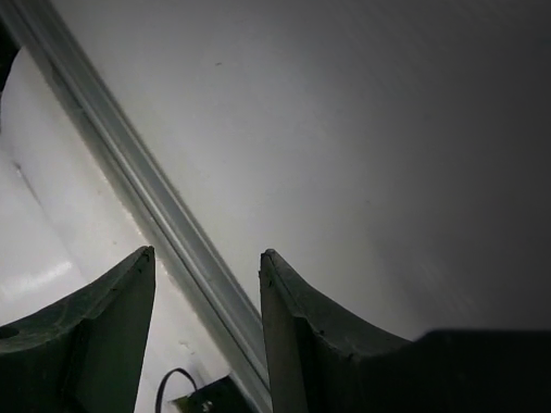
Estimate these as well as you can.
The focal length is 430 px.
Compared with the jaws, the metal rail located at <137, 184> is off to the left.
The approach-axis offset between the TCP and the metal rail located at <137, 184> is 19 centimetres.
